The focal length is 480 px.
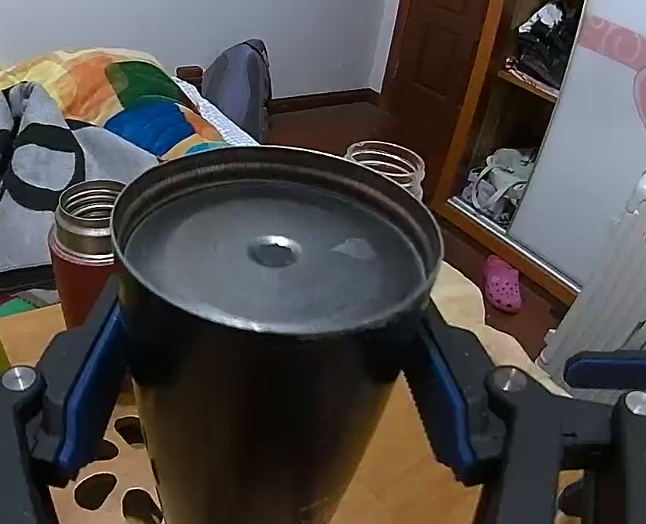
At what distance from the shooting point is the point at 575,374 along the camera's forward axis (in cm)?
19.4

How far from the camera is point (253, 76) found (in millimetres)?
1745

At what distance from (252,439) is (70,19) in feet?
5.87

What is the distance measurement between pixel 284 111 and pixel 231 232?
2.34m

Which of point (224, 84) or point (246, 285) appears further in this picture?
point (224, 84)

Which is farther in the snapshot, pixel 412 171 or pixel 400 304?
pixel 412 171

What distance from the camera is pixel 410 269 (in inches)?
3.57

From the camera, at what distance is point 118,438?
25.6cm

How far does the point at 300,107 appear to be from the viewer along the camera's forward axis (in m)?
2.36

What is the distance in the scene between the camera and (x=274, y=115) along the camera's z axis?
2.25m

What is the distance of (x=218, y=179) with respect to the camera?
108mm

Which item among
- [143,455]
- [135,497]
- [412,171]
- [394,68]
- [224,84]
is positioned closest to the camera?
[135,497]

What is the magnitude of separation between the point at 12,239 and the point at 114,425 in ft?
0.84

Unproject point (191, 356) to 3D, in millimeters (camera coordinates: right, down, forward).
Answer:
(-20, 15, 72)

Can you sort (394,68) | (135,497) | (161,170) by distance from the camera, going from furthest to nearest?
(394,68), (135,497), (161,170)

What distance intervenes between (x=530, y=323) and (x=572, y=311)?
405 mm

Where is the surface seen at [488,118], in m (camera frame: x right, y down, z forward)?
(0.596, -0.480, 1.565)

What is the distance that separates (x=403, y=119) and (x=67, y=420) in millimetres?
2634

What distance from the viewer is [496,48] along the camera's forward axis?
135.9 centimetres

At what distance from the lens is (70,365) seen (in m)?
0.08

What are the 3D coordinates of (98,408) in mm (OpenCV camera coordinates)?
(-42, 31, 83)

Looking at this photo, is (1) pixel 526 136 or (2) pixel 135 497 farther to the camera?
(1) pixel 526 136

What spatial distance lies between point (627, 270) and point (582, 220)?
561 mm
